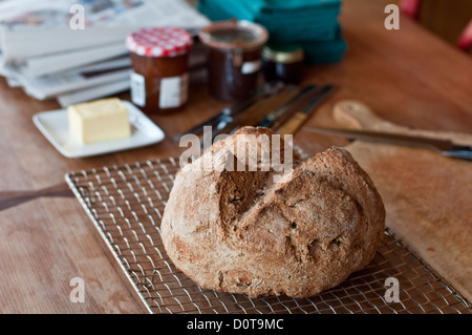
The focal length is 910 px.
How long is the red gingham jar lid, measured along its longest visible side? In mm, please. Just the number.
83
Going by actual dimensions, which is the bigger object here, the glass jam jar near (x=159, y=68) or the white ceramic dish?
white ceramic dish
What does the block of butter measure lengthwise? In mm, please. Just the number.
69
How far does the red gingham jar lid near (x=159, y=42) sit from the block of butter near (x=99, y=121)? In mm, please. Just the number.
140
Can you tell how far the block of butter is from the camera? In mm, please. Just the number.
1060
will need to grip the glass jam jar near (x=159, y=68), how wide is it
In mm, please. Just the number.
68
Of the red gingham jar lid and the crusty bread loaf, which is a longer way from the camera?
red gingham jar lid
